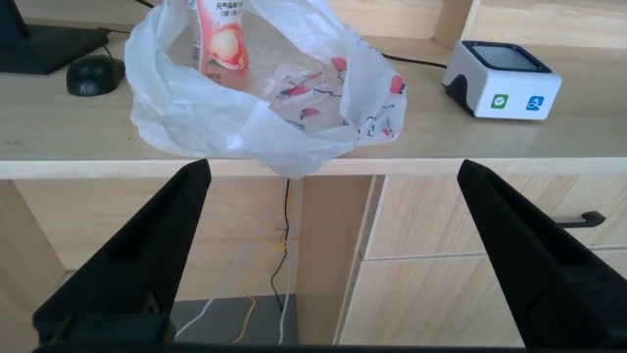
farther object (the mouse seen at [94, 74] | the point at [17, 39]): point at [17, 39]
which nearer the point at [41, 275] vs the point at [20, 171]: point at [20, 171]
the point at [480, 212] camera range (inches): 5
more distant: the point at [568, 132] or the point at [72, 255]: point at [72, 255]
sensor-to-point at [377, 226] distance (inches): 14
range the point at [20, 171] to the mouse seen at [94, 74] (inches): 7
